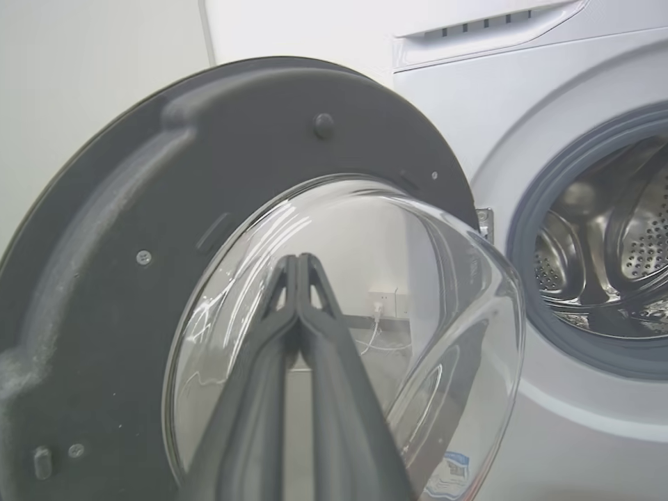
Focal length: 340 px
Question: Say which is more distant from the camera: the surface at <657, 345> or the surface at <522, 457>.
Answer: The surface at <522, 457>.

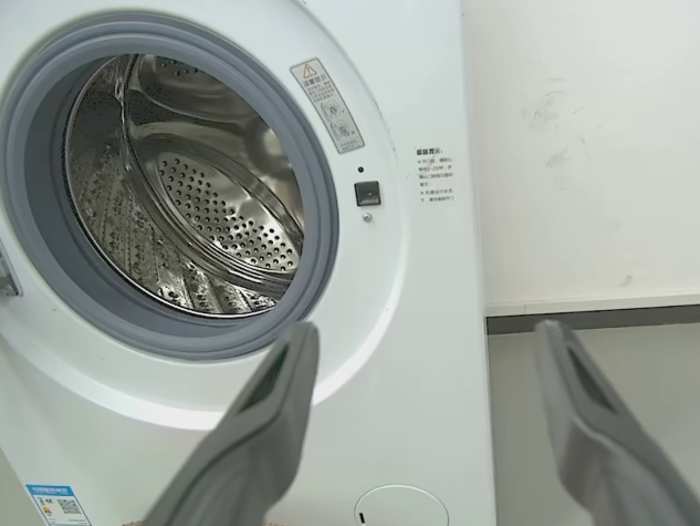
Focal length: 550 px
Question: Say which is more distant from the camera: the surface at <169, 423> or the surface at <651, 243>.
Answer: The surface at <651, 243>.

